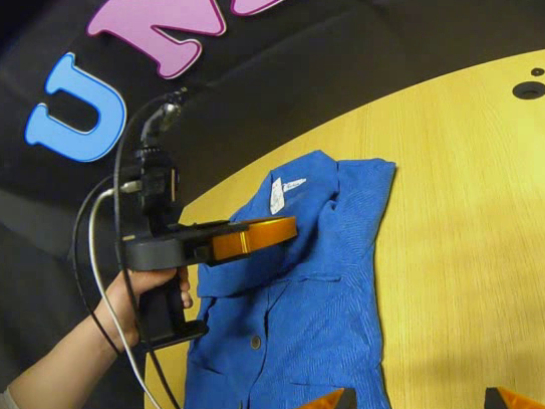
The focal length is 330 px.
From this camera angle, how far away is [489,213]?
28.3 cm

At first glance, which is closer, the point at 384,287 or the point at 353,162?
the point at 384,287

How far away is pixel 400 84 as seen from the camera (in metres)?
0.551

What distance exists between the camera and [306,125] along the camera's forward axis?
2.276 feet

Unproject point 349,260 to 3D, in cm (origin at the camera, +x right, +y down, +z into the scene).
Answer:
(9.1, 7.6, 37.0)

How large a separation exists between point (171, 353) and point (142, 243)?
1.683 ft

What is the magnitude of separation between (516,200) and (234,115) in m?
0.570

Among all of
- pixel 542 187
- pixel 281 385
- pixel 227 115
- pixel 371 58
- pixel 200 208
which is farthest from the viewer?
pixel 200 208

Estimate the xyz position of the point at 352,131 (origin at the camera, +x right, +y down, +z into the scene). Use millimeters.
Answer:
(140, -159, 585)

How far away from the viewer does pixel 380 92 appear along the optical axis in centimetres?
57.8

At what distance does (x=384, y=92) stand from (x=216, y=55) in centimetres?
33.5

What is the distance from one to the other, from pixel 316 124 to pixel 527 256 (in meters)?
0.547

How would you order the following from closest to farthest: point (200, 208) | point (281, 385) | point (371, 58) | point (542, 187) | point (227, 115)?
1. point (542, 187)
2. point (281, 385)
3. point (371, 58)
4. point (227, 115)
5. point (200, 208)

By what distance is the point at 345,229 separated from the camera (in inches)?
15.76

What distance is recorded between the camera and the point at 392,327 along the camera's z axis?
290mm

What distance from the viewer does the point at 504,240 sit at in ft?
0.826

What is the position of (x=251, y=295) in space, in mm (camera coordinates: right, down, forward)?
(-39, 159, 498)

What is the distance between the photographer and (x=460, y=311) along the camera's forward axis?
0.802ft

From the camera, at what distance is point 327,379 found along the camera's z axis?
0.301 metres

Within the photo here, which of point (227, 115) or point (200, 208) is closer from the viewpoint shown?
point (227, 115)

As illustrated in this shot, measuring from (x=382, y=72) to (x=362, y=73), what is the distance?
1.43 inches

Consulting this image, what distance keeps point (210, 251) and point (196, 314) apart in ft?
1.270

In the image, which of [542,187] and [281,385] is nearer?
[542,187]
